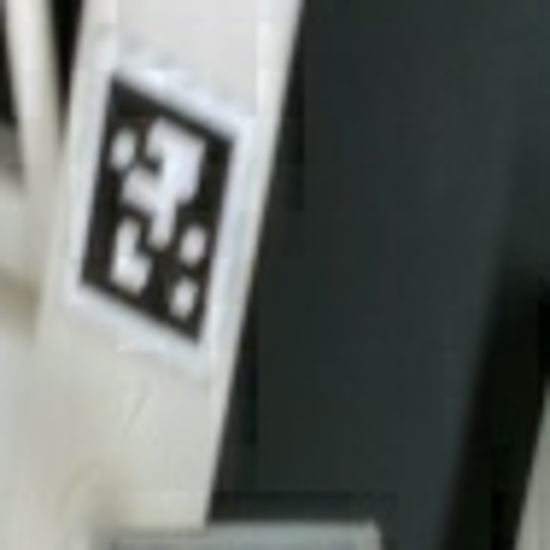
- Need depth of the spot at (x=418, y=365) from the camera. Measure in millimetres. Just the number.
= 253
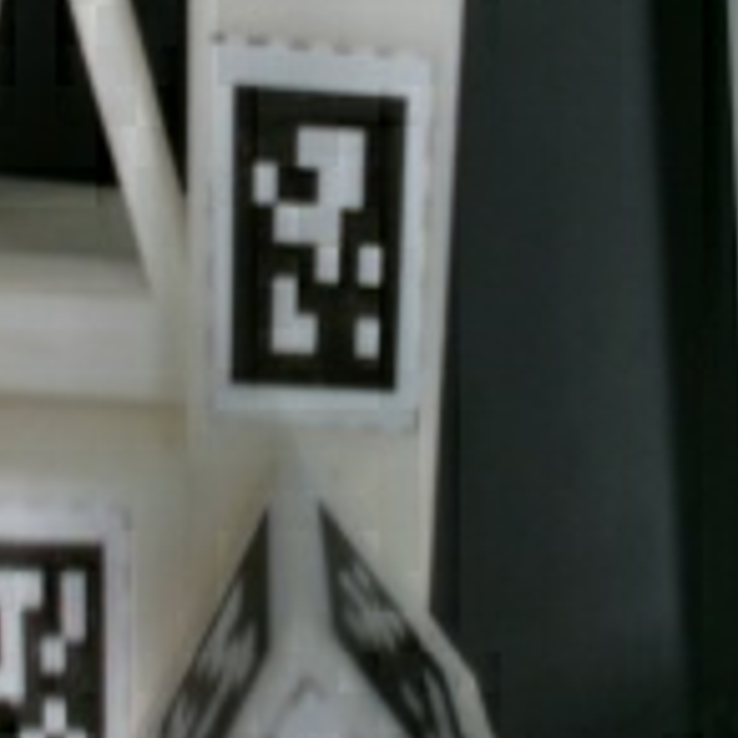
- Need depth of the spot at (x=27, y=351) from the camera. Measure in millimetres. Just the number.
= 98
